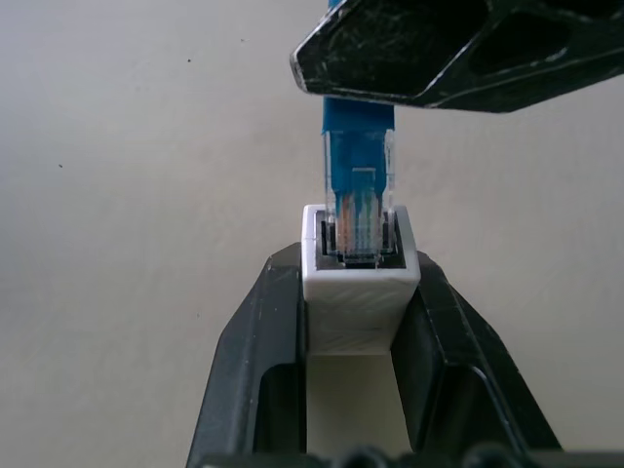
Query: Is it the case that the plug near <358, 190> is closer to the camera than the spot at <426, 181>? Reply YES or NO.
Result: YES
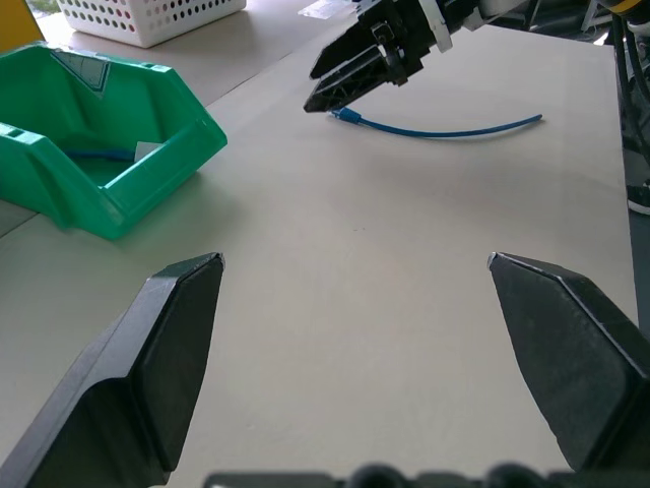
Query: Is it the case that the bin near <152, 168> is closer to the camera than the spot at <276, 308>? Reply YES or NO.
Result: NO
